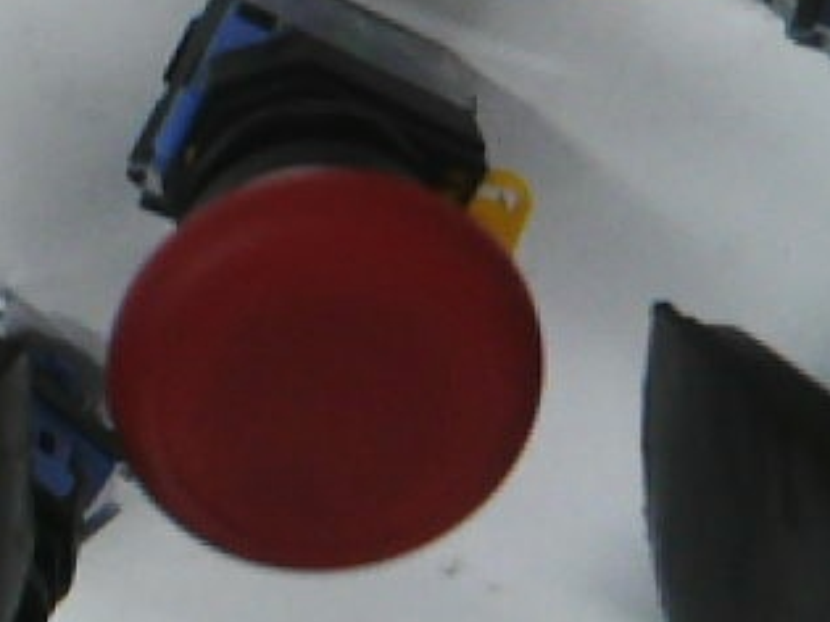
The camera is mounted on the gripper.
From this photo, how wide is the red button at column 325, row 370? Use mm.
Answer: 38
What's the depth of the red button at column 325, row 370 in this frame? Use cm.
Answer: 11.2
